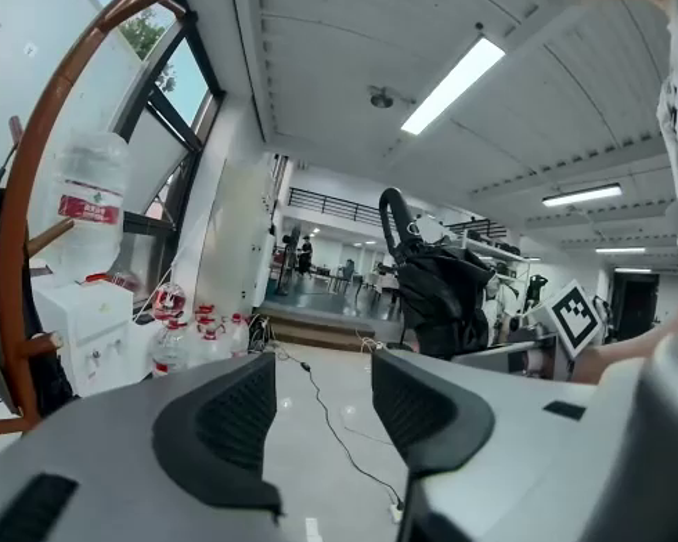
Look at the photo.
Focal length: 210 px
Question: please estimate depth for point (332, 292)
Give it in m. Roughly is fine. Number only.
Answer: 4.1

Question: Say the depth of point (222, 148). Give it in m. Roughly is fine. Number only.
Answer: 1.5

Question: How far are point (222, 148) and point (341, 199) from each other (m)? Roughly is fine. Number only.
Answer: 3.4

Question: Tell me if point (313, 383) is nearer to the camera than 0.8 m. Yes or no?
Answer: no

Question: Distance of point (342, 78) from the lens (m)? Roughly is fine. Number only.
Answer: 1.5

